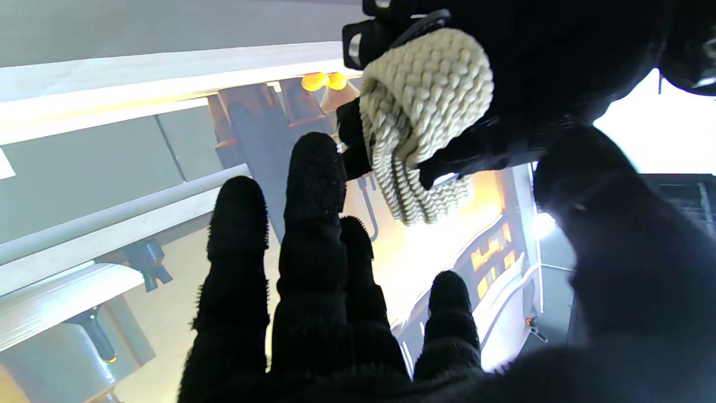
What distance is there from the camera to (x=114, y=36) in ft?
1.12

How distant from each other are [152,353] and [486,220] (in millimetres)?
866

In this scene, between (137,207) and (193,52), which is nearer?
(137,207)

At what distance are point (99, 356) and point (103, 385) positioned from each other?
1.31 inches

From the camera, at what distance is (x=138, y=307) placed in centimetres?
34.8

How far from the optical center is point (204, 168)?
39.8cm

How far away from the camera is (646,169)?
12.068 feet

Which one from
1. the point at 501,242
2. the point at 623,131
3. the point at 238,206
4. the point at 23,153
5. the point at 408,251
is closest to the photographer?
the point at 238,206

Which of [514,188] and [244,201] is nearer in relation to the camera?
[244,201]

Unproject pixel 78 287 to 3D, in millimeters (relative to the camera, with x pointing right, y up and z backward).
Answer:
(-293, -91, -316)

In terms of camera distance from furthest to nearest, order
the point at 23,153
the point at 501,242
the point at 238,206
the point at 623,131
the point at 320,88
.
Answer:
the point at 623,131 > the point at 501,242 > the point at 320,88 > the point at 23,153 > the point at 238,206

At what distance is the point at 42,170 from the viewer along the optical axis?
0.30 metres

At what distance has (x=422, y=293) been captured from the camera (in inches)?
28.11

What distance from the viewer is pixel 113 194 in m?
0.34

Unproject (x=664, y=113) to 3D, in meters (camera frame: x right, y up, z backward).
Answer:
(3.081, 0.879, -3.007)

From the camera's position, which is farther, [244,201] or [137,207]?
[137,207]

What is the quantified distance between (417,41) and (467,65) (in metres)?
0.02

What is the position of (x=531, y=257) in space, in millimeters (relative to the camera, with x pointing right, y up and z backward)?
(669, -217, -1175)

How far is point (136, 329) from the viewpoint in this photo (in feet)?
1.14

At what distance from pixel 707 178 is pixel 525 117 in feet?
17.64

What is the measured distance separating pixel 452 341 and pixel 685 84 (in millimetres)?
155

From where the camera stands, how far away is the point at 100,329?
32.6 cm

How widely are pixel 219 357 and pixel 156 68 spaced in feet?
1.33
